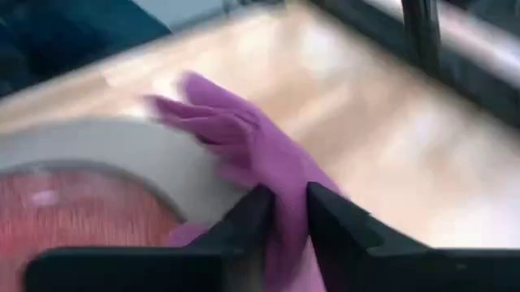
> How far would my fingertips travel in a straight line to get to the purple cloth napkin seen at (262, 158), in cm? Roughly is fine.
2 cm.
